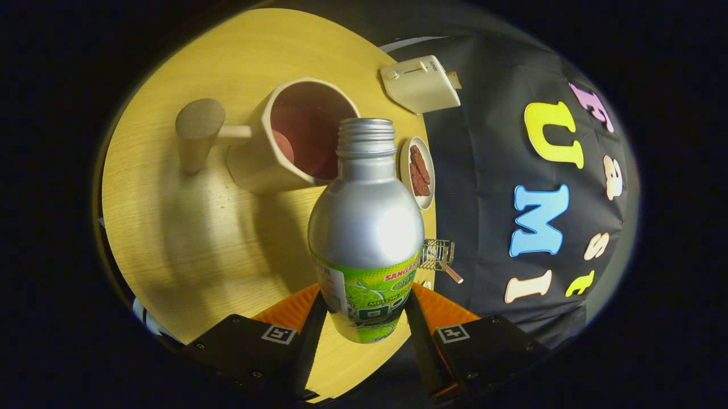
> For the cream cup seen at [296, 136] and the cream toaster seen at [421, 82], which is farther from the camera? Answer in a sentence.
Comparing how far the cream cup seen at [296, 136] and the cream toaster seen at [421, 82] are from the camera, the farther is the cream toaster.
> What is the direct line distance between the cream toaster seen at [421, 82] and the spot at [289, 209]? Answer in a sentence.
The vector from the cream toaster seen at [421, 82] to the spot at [289, 209] has a length of 42 cm.
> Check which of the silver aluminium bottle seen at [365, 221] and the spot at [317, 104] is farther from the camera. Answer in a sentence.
Of the silver aluminium bottle seen at [365, 221] and the spot at [317, 104], the camera is farther from the spot at [317, 104].
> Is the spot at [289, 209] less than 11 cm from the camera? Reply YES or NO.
NO
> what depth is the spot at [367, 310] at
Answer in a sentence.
The spot at [367, 310] appears at a camera distance of 10 cm.
